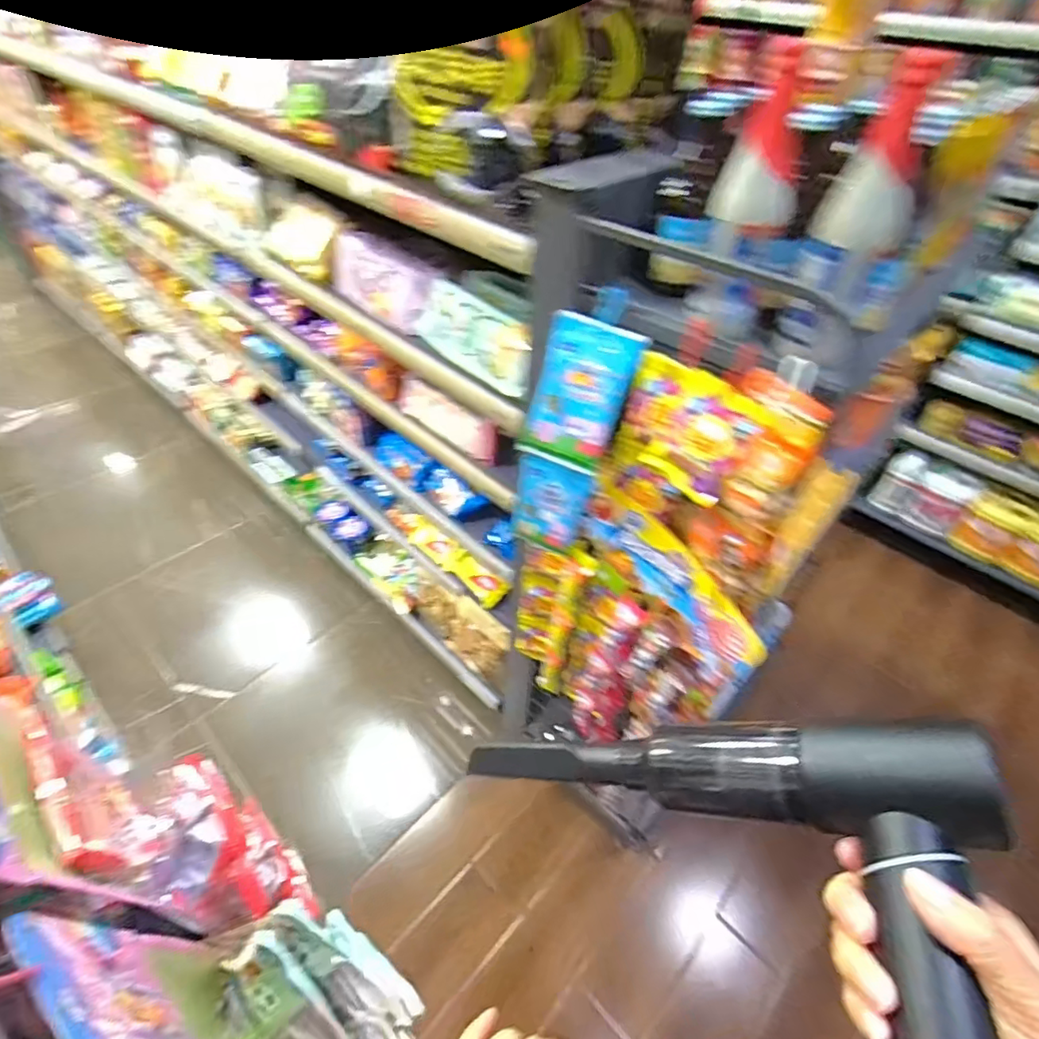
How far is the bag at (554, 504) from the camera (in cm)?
75.4
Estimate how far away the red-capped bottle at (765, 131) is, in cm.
47.4
